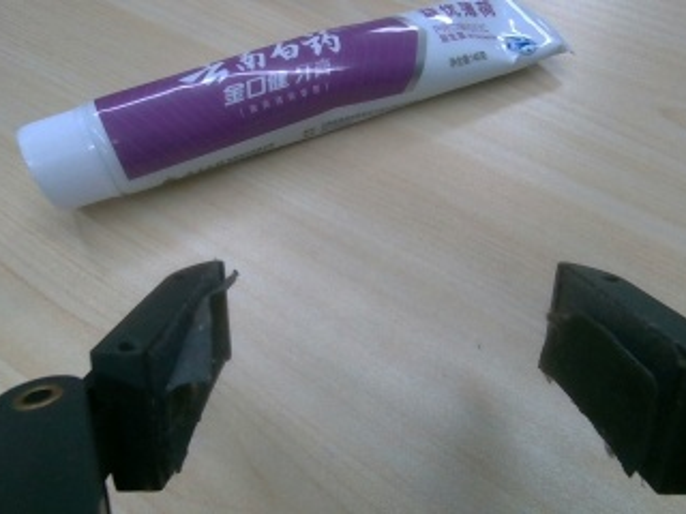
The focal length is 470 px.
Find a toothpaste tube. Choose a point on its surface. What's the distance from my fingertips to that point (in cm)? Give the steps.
Where the fingertips would meet: at (381, 283), depth: about 11.2 cm
Toothpaste tube: at (309, 84), depth: about 15.1 cm
Forward = object depth - fingertip depth = 15.1 - 11.2 = 3.9 cm
Right of the fingertips: about -2.0 cm
Down from the fingertips: about -6.2 cm
Straight-line distance = sqrt(forward^2 + right^2 + down^2) = sqrt(3.9^2 + (-2.0)^2 + (-6.2)^2) = 7.6 cm
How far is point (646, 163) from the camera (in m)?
0.170
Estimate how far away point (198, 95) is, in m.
0.142
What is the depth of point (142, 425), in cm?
6.4
